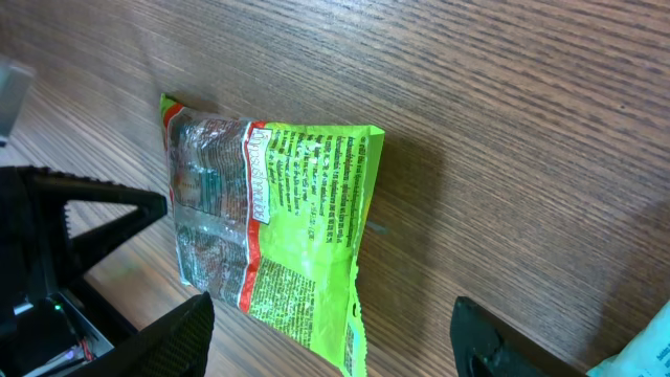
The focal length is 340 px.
The forward offset of the packet @ <273, 179> from the gripper's fingertips along the tool axis is 7.7 cm.
Lining the jaws up with the packet @ <273, 179> requires a translation of 2.8 cm left and 0.8 cm up.
